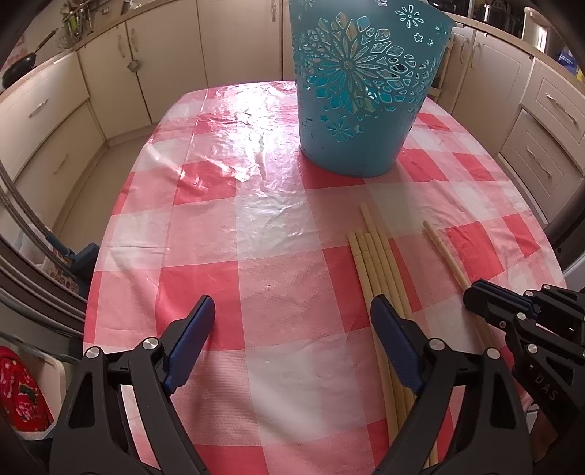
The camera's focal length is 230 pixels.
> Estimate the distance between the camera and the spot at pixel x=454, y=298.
about 4.9 inches
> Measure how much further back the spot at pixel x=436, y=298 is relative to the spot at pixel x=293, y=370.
about 0.9 inches
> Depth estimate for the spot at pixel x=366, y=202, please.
about 6.8 inches
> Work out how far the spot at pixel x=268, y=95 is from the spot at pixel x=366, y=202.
about 9.4 inches
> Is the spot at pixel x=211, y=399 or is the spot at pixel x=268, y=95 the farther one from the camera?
the spot at pixel x=268, y=95
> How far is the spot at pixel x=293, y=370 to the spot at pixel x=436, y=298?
about 4.1 inches
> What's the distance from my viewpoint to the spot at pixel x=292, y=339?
about 4.5 inches
